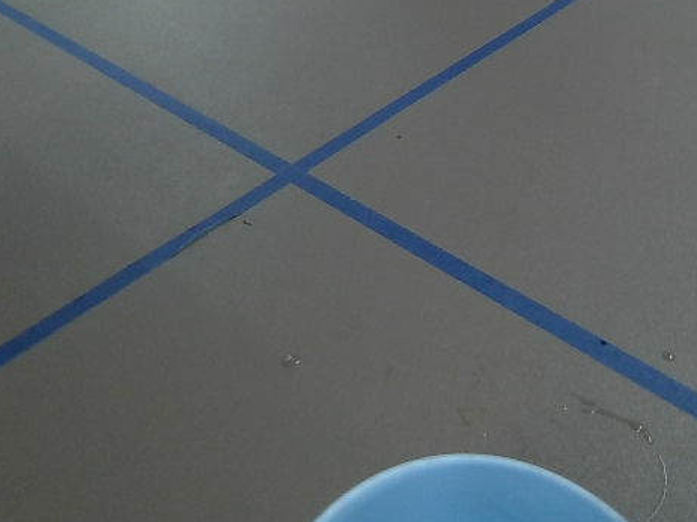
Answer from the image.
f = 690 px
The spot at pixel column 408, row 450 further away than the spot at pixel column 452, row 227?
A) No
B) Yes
A)
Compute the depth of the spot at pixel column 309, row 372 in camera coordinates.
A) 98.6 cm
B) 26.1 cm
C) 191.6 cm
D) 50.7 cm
B)
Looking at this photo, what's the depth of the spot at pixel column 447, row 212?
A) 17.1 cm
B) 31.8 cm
B)
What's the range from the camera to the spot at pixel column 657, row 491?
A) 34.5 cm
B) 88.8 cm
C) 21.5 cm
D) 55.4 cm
C)
